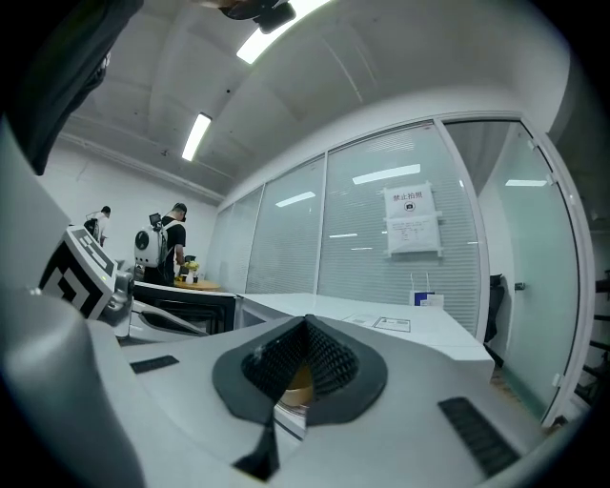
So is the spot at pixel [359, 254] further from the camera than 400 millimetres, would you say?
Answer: yes
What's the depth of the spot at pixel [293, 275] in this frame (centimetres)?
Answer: 125.9 centimetres
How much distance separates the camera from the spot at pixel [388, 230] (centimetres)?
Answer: 85.2 centimetres
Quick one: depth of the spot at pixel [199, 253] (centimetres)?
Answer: 291.2 centimetres
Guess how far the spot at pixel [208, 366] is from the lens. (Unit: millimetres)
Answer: 45 millimetres
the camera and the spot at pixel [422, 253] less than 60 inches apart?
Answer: yes
